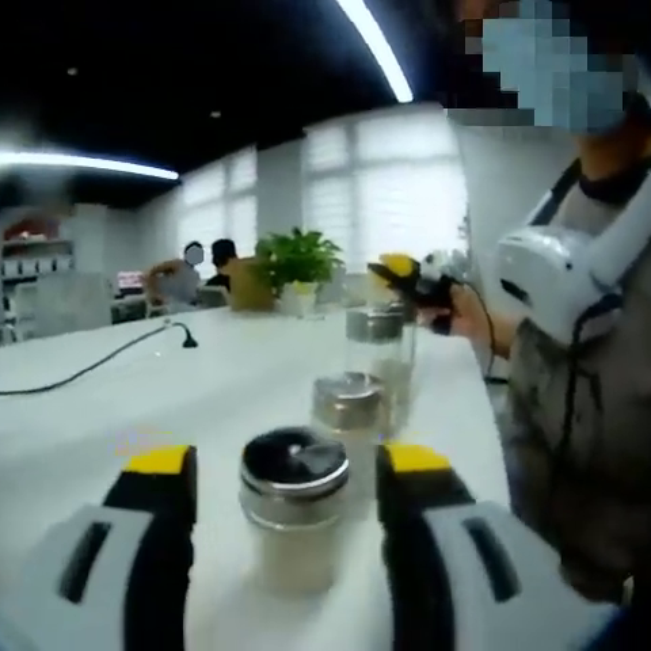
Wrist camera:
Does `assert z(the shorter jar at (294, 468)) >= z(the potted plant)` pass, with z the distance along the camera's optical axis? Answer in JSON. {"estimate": "no"}
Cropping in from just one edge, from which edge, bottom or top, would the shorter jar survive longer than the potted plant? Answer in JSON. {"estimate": "top"}
